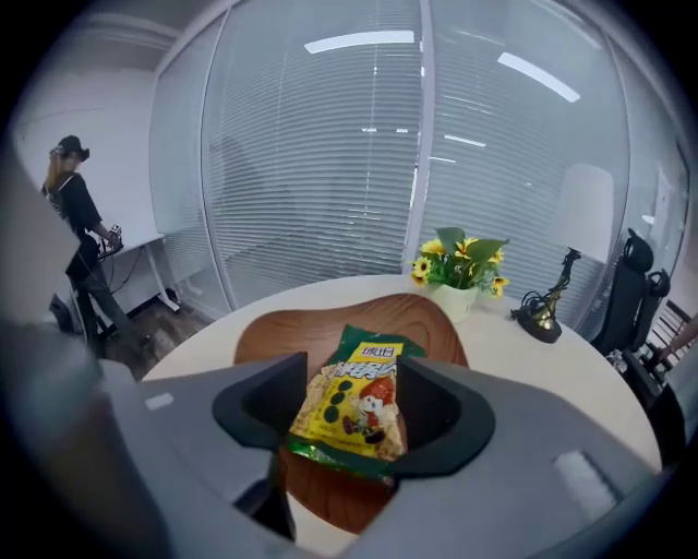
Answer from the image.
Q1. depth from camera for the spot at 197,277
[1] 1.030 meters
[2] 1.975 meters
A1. [1] 1.030 meters

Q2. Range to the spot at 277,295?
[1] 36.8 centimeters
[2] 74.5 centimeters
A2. [1] 36.8 centimeters

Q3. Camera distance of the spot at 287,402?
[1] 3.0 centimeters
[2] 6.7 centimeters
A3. [2] 6.7 centimeters

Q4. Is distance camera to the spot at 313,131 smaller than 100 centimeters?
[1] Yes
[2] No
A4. [1] Yes

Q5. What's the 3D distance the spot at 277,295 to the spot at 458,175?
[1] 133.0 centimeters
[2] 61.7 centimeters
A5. [2] 61.7 centimeters

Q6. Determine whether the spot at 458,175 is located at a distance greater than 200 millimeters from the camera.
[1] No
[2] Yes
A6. [2] Yes

